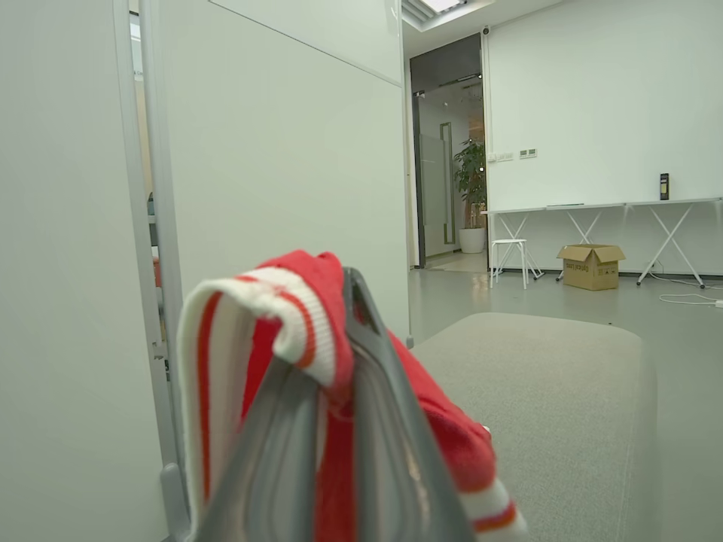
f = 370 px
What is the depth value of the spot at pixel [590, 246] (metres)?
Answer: 3.31 m.
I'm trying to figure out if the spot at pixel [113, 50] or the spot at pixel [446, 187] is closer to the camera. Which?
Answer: The spot at pixel [113, 50].
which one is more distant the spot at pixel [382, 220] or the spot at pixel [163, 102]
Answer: The spot at pixel [382, 220].
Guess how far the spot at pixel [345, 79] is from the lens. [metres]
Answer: 1.15 m.
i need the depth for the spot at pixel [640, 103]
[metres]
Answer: 3.22 m.
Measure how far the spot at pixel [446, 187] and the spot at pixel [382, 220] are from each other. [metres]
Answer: 4.02 m.
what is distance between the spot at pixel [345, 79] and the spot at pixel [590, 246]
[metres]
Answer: 2.96 m.
